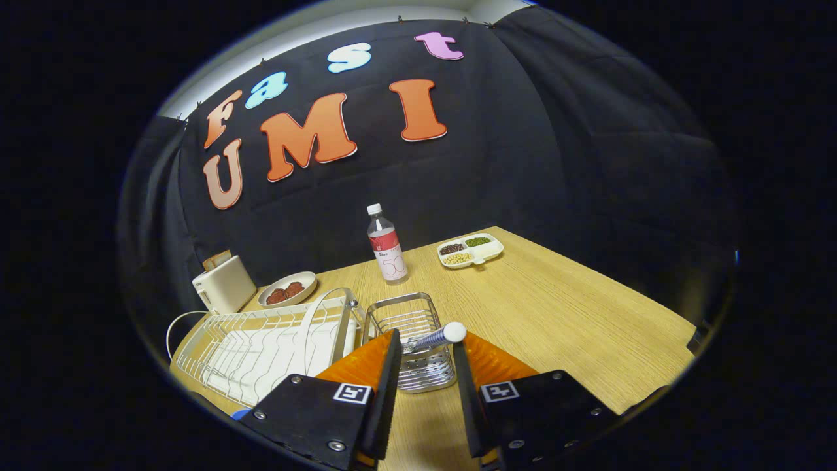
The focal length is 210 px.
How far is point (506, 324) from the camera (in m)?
0.27
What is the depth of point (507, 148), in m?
0.67
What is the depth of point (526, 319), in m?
0.27
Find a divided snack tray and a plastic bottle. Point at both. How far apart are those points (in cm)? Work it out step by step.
Divided snack tray: at (484, 252), depth ≈ 48.3 cm
Plastic bottle: at (382, 227), depth ≈ 43.5 cm
Gap in the image plane ≈ 23.4 cm
Depth gap = 48.3 − 43.5 = 4.8 cm
Straight-line distance = √(gap in the image plane² + depth gap²) = √(23.4² + 4.8²) = 23.9 cm
